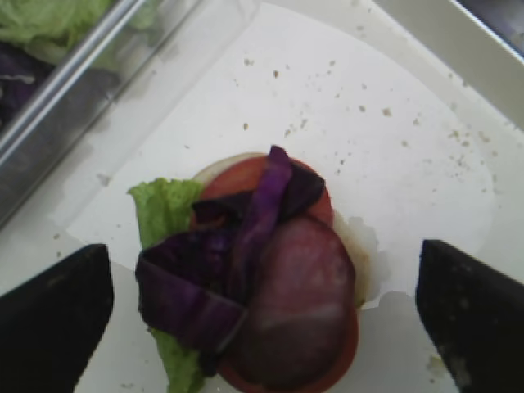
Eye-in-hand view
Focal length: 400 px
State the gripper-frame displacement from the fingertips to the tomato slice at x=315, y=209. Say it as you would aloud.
Two centimetres right, zero centimetres up, four centimetres forward.

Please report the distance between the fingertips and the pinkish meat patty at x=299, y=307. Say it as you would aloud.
Three centimetres.

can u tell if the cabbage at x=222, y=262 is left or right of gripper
Left.

